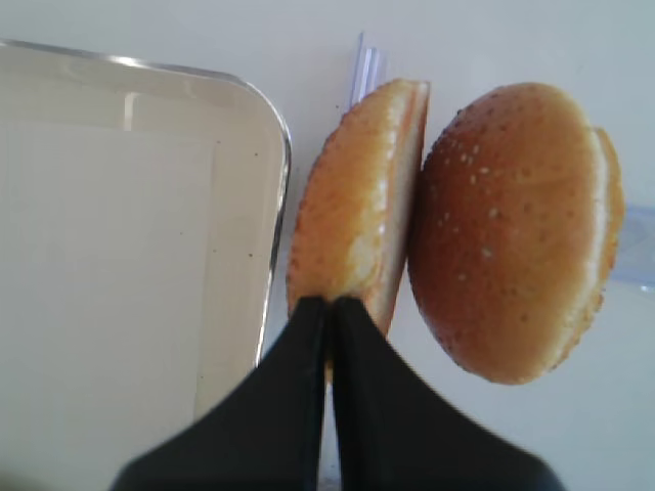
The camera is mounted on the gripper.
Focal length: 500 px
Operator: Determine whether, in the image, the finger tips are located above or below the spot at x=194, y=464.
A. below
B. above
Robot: B
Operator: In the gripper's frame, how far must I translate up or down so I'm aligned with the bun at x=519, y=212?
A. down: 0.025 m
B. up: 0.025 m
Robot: B
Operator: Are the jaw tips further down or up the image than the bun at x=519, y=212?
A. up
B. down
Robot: B
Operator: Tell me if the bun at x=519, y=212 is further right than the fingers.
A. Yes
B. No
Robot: A
